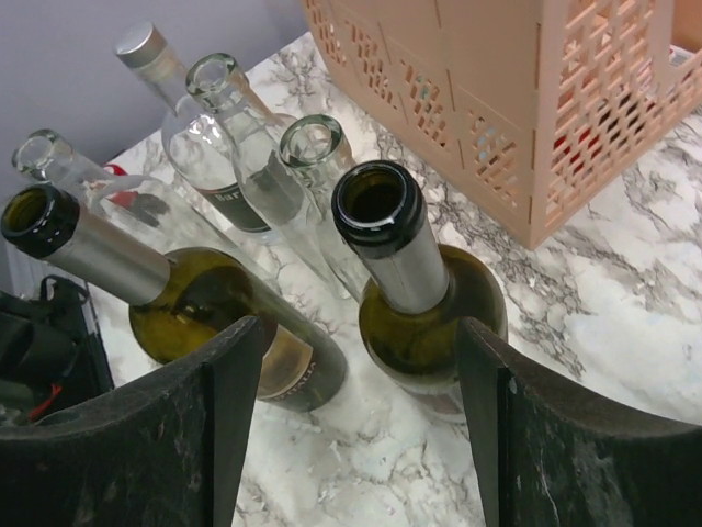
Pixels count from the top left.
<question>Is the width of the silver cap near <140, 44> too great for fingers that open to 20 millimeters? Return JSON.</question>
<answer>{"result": true}</answer>
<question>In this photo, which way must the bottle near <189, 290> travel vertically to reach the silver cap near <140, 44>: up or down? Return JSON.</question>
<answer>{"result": "up"}</answer>
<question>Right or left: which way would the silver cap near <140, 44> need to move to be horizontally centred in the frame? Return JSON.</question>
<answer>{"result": "right"}</answer>
